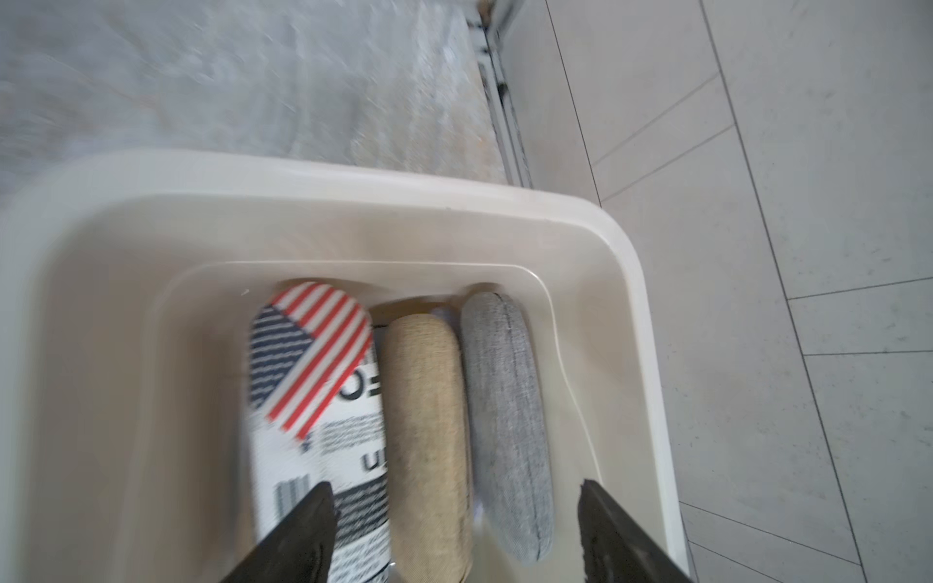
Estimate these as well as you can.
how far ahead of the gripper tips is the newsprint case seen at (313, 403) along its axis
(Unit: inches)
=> About 2.2 inches.
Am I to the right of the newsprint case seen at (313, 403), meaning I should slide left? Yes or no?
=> Yes.
